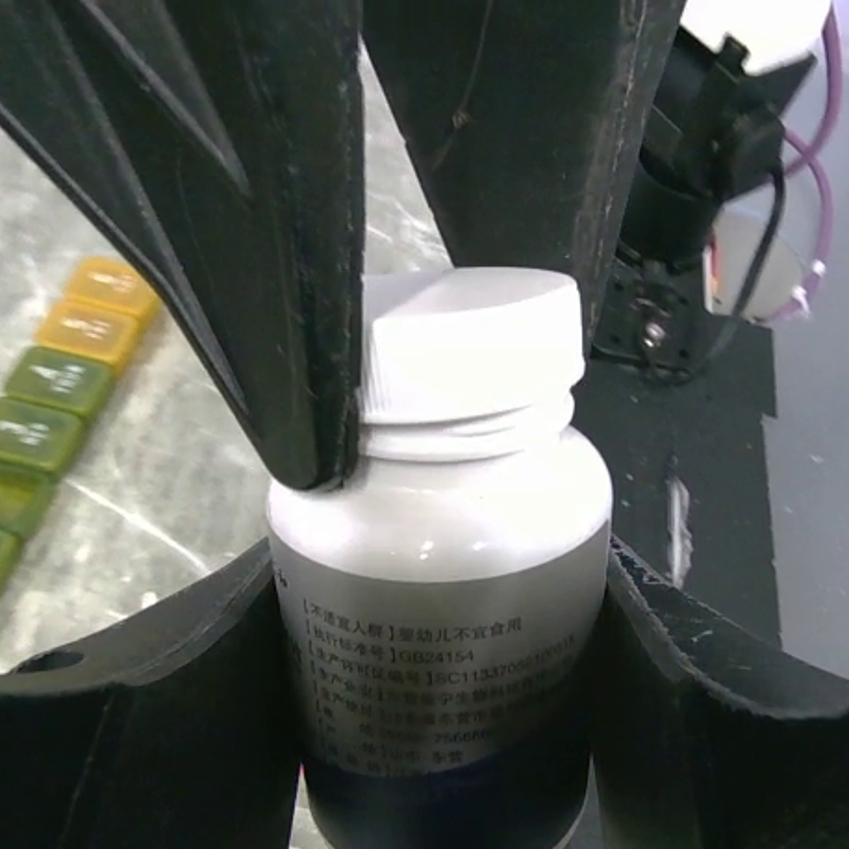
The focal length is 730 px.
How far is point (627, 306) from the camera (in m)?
0.423
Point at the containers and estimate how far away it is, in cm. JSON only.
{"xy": [6, 445], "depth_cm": 30.9}
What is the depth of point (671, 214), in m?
0.404
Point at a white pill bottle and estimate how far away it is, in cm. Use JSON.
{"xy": [442, 557], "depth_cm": 8.5}
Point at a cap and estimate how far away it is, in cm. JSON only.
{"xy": [466, 353], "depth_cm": 8.2}
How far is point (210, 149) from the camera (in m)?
0.066
